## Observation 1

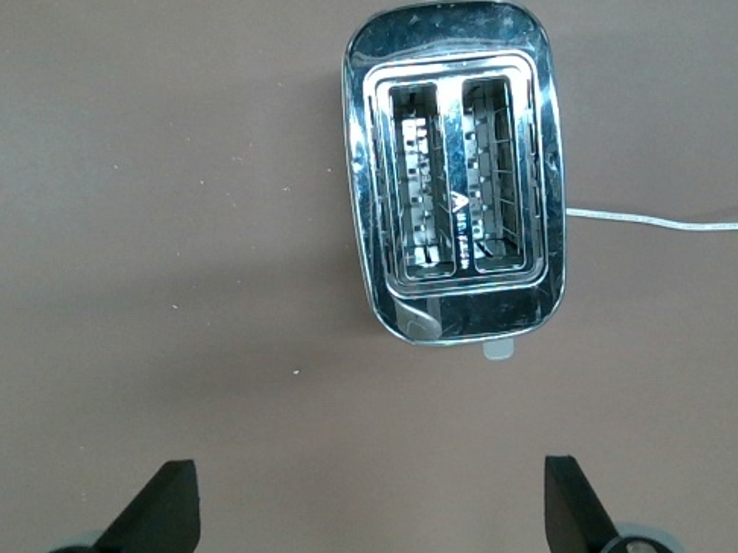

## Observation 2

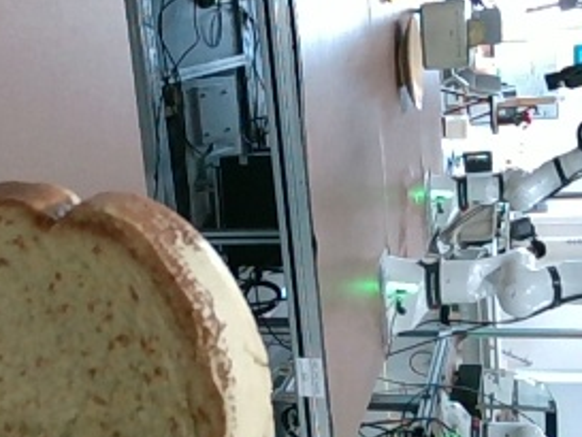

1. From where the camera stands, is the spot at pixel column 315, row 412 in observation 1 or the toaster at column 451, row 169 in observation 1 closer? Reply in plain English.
The nearer one is the toaster at column 451, row 169 in observation 1.
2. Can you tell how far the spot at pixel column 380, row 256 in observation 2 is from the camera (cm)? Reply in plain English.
220.6 centimeters, roughly.
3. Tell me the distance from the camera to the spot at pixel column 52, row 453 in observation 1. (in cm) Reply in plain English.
The depth is 68.5 centimeters.
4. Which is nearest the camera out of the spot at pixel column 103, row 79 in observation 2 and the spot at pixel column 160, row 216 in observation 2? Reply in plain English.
I'd say the spot at pixel column 160, row 216 in observation 2.
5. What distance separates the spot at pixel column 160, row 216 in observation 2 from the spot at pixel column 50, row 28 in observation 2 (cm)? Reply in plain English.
They're about 57.1 centimeters apart.
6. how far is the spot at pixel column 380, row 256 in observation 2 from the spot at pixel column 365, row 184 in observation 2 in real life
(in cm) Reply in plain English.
Roughly 25.3 centimeters in a straight line.
